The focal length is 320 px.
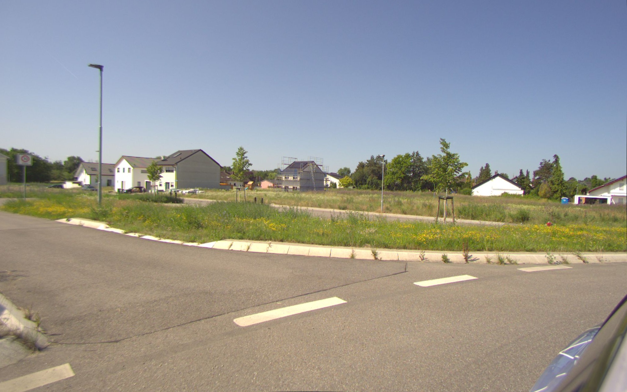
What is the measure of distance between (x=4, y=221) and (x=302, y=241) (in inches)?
505

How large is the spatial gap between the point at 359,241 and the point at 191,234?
4.64 m

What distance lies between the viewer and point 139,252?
23.9 feet

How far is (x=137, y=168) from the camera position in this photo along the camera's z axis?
72.7m

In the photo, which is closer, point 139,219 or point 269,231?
point 269,231

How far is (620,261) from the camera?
7.60 meters

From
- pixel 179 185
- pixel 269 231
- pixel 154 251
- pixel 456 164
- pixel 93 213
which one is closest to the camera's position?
pixel 154 251

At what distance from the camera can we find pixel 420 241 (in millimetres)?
7988

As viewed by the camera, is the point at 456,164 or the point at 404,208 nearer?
the point at 456,164

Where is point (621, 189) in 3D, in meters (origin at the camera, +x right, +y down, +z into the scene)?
(68.02, -0.58, 70.64)

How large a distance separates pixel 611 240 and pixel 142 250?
1212 cm

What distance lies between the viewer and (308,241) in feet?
26.9

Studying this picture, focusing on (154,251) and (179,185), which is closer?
(154,251)

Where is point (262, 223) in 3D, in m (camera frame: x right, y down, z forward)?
(-1.41, 0.89, 9.75)

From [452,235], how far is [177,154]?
220 feet

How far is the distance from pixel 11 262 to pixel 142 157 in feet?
262

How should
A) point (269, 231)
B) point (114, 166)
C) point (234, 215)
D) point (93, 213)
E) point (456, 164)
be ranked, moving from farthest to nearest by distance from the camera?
point (114, 166) > point (456, 164) > point (93, 213) > point (234, 215) > point (269, 231)

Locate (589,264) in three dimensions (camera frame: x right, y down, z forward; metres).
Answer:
(6.32, 1.56, 7.31)

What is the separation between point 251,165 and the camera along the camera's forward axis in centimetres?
2487

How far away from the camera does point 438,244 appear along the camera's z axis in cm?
789

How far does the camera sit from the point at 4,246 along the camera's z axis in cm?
758

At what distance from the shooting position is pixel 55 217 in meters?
14.2

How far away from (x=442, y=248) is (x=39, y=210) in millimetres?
17941
